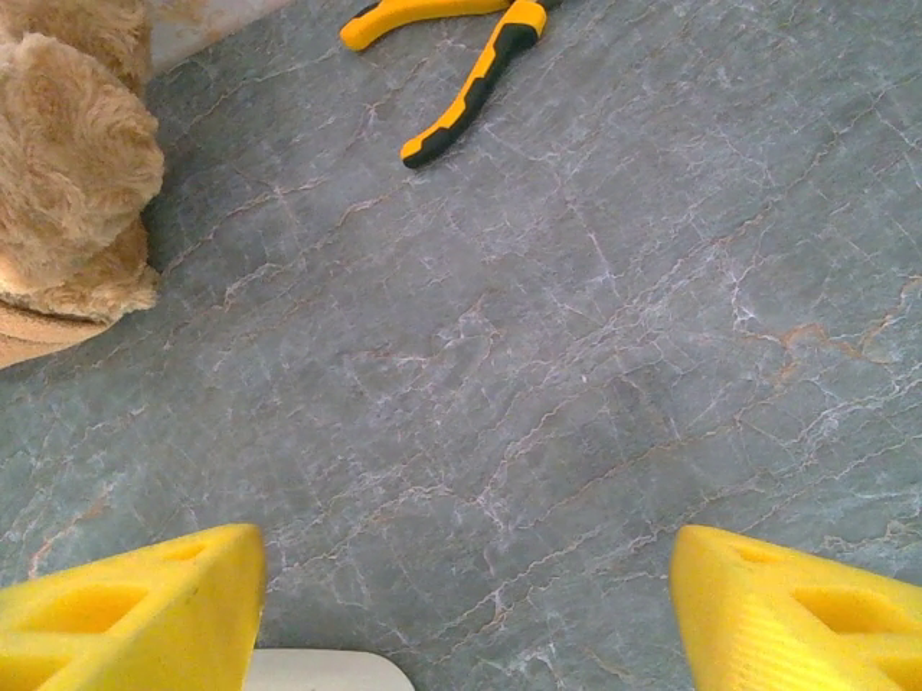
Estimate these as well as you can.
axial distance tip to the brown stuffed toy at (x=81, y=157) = 15.2 cm
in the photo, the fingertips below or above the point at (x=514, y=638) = above
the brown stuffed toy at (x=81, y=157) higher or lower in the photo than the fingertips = higher
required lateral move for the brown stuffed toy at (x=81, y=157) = left
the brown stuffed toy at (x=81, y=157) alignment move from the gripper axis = 14.7 cm left, 4.2 cm up
